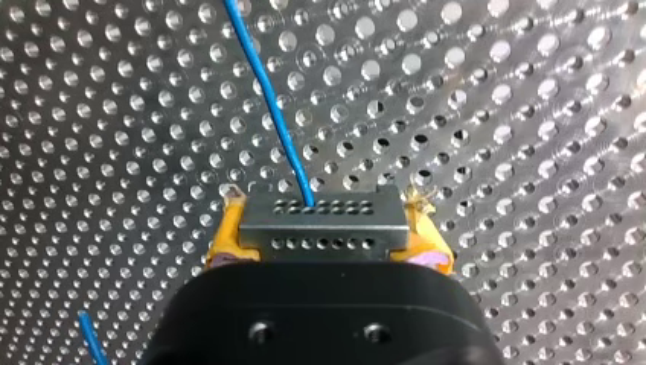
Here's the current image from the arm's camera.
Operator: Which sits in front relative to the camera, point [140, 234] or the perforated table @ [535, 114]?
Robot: perforated table @ [535, 114]
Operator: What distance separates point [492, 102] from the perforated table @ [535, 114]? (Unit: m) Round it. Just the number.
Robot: 0.02
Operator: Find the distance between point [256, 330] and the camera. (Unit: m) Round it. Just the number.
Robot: 0.07
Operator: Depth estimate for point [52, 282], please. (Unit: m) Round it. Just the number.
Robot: 0.37
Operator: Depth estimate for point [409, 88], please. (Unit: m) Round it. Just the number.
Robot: 0.23
